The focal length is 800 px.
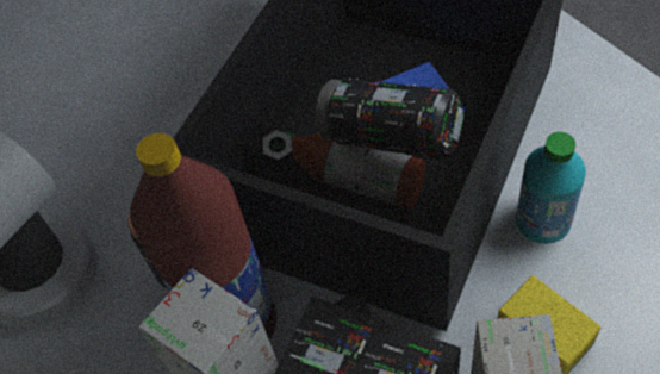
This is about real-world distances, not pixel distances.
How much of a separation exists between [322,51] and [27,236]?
0.443 meters

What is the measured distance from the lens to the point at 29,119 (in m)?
1.069

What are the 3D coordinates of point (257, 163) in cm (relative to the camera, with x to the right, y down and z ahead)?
(-8.7, -2.8, 98.4)

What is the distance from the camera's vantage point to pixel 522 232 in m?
0.895

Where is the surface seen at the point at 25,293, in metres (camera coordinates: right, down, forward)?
(-0.325, 0.114, 0.879)

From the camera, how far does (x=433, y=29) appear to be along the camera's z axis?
105.3 centimetres

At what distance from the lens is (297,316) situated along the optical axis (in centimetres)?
86.9

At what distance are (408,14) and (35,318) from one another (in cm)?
58.4

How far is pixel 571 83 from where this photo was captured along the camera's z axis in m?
1.013

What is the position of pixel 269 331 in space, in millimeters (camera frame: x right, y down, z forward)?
(-63, 152, 847)

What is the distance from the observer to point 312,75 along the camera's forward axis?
106.0 centimetres

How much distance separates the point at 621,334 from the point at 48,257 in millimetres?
610

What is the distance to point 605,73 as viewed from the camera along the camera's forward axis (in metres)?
1.018

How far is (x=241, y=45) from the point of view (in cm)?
86.9

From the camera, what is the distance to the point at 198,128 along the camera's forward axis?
0.822 m
